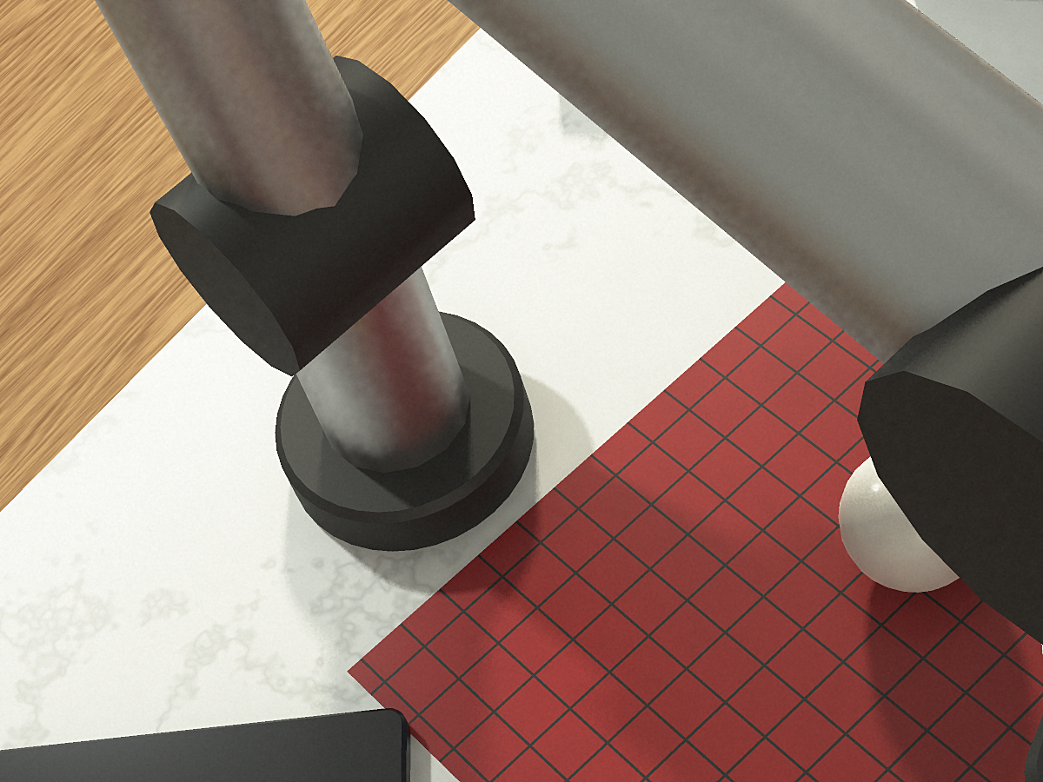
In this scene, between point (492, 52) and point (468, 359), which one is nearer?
point (468, 359)

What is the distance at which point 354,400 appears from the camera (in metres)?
1.05

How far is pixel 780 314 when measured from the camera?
1149 mm

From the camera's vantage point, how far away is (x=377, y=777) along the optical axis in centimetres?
103.1

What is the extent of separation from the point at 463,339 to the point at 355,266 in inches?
7.27

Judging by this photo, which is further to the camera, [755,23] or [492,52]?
[492,52]

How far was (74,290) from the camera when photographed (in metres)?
2.33

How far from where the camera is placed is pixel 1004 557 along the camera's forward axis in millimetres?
548

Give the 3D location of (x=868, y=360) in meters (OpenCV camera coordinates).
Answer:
(0.173, -0.015, 1.123)

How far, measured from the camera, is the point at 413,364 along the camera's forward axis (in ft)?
3.42

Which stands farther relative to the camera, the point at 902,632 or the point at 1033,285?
the point at 902,632

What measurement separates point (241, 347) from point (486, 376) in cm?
15.9

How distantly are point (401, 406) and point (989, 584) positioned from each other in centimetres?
52.4

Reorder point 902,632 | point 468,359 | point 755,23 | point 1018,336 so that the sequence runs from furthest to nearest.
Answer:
point 468,359, point 902,632, point 755,23, point 1018,336

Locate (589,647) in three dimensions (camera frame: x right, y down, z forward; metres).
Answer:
(0.032, 0.121, 1.062)

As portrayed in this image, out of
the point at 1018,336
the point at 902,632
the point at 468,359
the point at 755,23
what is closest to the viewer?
the point at 1018,336

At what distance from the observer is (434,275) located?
1208 mm

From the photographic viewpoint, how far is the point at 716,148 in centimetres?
55.9

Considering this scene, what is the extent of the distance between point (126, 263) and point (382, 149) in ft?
4.68

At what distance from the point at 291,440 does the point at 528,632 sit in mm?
157

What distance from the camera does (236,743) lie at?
105.6cm

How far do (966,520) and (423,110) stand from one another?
77.0 centimetres

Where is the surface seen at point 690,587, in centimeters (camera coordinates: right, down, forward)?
(8.0, 9.4, 106.9)
